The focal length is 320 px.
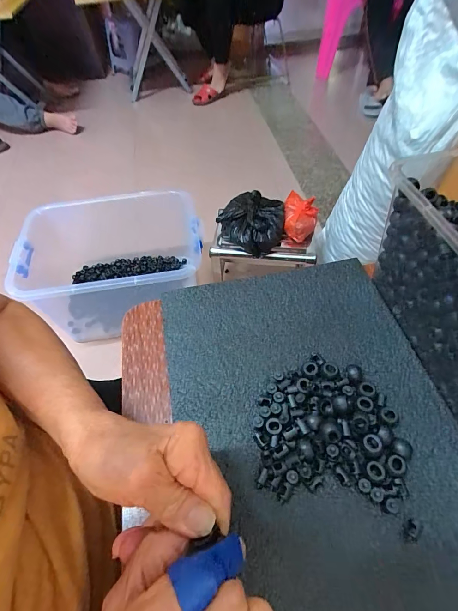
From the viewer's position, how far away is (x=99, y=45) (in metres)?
2.09

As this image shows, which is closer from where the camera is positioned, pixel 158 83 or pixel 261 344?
pixel 261 344

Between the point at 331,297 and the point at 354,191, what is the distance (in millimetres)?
573

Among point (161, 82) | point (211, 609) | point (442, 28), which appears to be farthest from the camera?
point (161, 82)

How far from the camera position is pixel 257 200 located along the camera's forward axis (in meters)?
0.91

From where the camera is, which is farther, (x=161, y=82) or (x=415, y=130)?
(x=161, y=82)

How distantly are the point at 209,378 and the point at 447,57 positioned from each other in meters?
0.68

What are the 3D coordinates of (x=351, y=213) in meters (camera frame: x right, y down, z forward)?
(0.321, -0.242, 0.839)

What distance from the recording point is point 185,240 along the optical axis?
43.60 inches

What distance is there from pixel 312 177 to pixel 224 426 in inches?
53.67

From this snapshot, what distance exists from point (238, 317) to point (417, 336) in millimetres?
185

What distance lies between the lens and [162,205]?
101.3 cm

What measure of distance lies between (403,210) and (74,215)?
43.08 inches

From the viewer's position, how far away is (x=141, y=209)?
3.467 ft

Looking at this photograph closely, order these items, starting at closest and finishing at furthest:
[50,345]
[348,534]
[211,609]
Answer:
[211,609], [348,534], [50,345]

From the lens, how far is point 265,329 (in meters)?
0.35

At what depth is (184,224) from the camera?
1054 mm

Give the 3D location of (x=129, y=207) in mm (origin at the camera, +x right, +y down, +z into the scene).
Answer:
(-329, -323, 1060)

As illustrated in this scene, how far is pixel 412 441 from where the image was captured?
0.916 feet

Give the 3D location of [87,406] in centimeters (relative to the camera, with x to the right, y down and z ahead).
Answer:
(-9.8, 7.1, 22.6)

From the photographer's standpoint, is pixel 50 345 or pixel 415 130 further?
pixel 415 130

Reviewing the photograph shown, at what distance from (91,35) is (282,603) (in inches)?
106.56

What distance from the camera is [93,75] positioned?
6.861 ft
